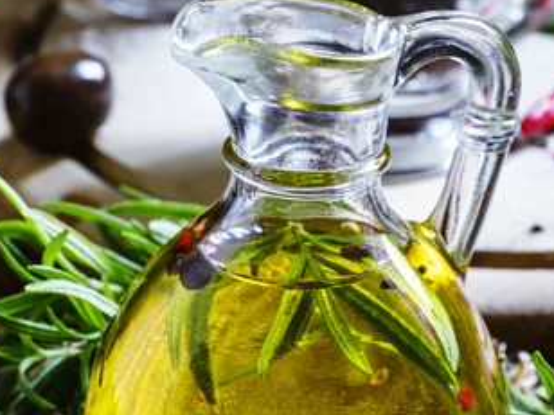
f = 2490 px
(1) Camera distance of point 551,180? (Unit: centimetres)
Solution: Close to 53.4 centimetres.
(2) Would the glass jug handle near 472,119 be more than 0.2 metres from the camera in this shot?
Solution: yes
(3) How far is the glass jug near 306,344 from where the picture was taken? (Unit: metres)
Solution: The glass jug near 306,344 sits about 0.383 metres away.
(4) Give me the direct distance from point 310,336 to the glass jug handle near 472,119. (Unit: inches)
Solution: Estimated: 1.8 inches.
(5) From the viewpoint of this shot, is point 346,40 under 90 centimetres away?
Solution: yes
